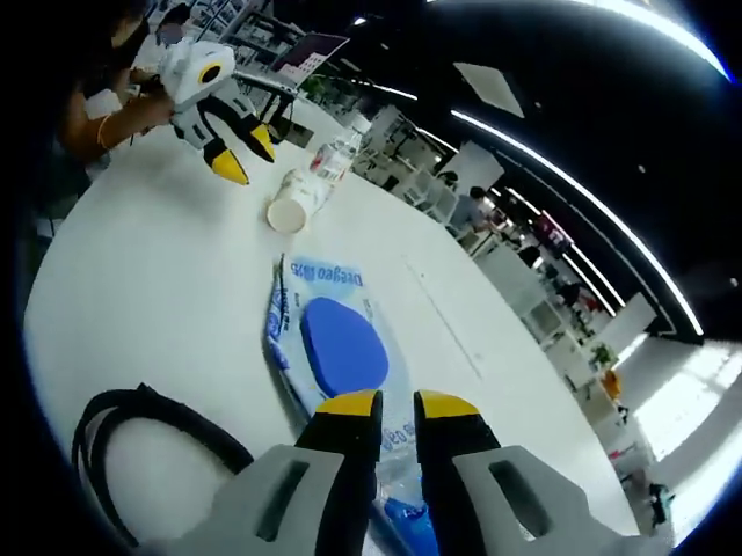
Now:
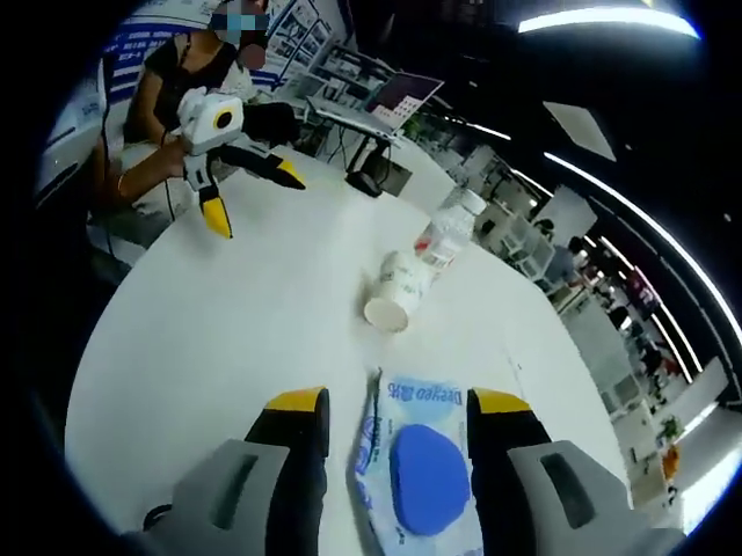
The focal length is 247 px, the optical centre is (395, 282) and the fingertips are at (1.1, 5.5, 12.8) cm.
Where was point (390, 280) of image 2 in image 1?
[288, 187]
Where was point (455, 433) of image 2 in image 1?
[361, 308]
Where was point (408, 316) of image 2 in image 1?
[305, 214]
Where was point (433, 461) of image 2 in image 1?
[343, 328]
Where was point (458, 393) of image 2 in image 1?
[358, 275]
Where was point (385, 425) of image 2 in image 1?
[292, 298]
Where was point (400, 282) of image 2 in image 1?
[297, 187]
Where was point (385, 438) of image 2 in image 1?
[293, 309]
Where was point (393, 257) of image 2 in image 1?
[291, 173]
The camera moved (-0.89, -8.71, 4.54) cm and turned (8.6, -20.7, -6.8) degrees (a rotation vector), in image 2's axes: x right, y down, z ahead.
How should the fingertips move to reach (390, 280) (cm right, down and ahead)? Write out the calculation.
In image 1: (288, 187)
Lens distortion: too large to triangulate
Depth by eye ≈ 28.0 cm
Right of the camera = (x - centre x) * depth / focal length = (390 - 395) * 28.0 / 247 = -0.6 cm
Down from the camera = (y - centre y) * depth / focal length = (280 - 282) * 28.0 / 247 = -0.2 cm
From the fingertips = (right, down, depth) - fingertips = (-0.6, -0.2, 28.0) - (1.1, 5.5, 12.8) = (-1.7, -5.7, 15.2) cm
Between the fingers? no
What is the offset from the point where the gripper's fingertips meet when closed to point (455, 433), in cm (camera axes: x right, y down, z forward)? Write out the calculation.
In image 1: (361, 308)
Lens distortion: too large to triangulate
Depth by eye ≈ 22.4 cm
Right of the camera ≈ 6.4 cm
Down from the camera ≈ 16.3 cm
From the fingertips = (right, down, depth) - fingertips = (6.4, 16.3, 22.4) - (1.1, 5.5, 12.8) = (5.3, 10.8, 9.6) cm
Between the fingers? no
